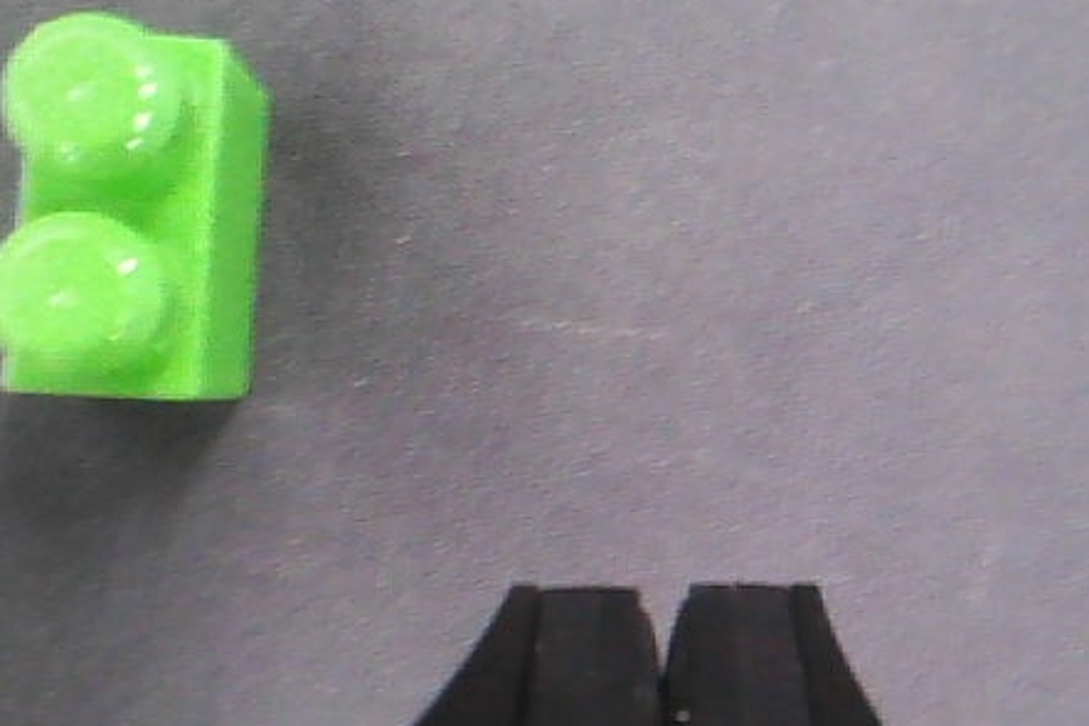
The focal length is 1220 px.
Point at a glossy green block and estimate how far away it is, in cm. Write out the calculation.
Position in the image: (119, 284)
Endpoints: (112, 393), (138, 25)
Size in pixels = √((138 - 112)² + (393 - 25)²) = 369 px
Real size ≈ 6.0 cm
Depth = focal length × real size / size in pixels = 1220 × 6.0 / 369 = 19.8 cm
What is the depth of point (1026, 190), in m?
0.271
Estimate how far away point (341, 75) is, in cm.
25.0
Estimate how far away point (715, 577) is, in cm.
25.5
